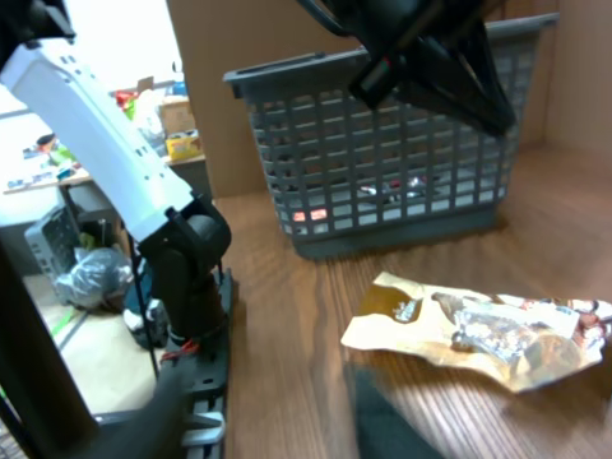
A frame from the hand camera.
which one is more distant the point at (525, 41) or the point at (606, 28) point at (606, 28)
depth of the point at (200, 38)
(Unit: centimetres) 82.2
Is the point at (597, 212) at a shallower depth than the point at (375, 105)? nope
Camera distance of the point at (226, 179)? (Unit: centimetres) 95.1
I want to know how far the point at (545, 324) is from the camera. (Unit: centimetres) 38.8
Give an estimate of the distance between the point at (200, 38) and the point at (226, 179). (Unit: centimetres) 30.2
